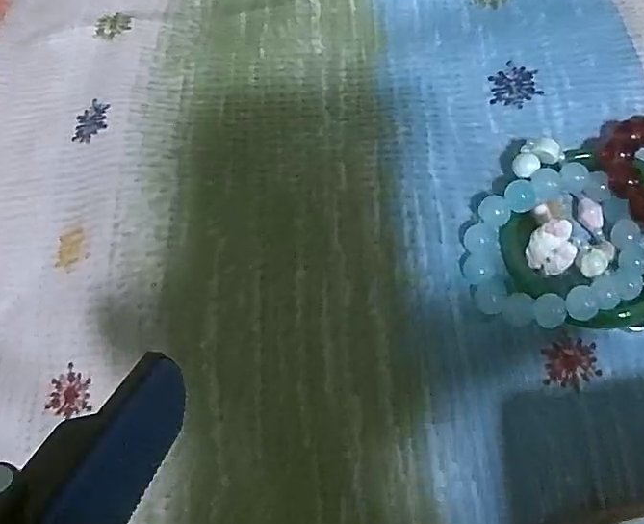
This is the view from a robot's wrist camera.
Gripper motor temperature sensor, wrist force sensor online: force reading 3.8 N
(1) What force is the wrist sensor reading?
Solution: The wrist sensor is reading 3.8 N.
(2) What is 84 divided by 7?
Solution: 84 divided by 7 is 12.
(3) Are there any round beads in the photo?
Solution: Yes, there are.
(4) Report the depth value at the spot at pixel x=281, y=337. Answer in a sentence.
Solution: The camera is 0.206 meters from the spot at pixel x=281, y=337.
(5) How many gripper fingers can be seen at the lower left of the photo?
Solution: One gripper finger can be seen there.
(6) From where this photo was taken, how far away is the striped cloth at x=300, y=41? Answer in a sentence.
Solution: The camera is 0.255 meters from the striped cloth at x=300, y=41.
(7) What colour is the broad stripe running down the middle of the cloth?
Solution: The broad middle stripe is green.
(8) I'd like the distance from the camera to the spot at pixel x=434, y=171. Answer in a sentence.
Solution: I'd estimate 0.224 meters.
